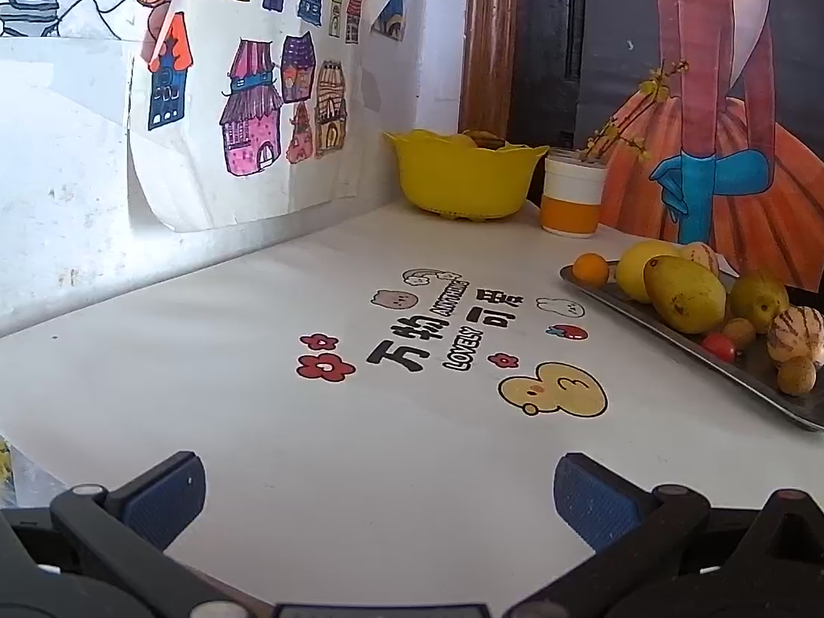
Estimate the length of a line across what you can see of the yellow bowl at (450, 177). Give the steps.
Physical size ≈ 16.6 cm
Edges: (398, 169), (529, 184)
Size in the image = √((529 - 398)² + (184 - 169)²) = 132 px
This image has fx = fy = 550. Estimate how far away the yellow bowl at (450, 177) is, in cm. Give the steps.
Depth = focal length × physical size / size in the image = 550 × 16.6 / 132 = 69.2 cm
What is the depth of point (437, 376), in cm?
29.5
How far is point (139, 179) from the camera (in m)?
0.31
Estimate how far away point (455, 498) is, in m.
0.20
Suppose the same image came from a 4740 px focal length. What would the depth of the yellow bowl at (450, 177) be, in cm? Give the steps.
Depth = focal length × physical size / size in the image = 4740 × 16.6 / 132 = 596.1 cm
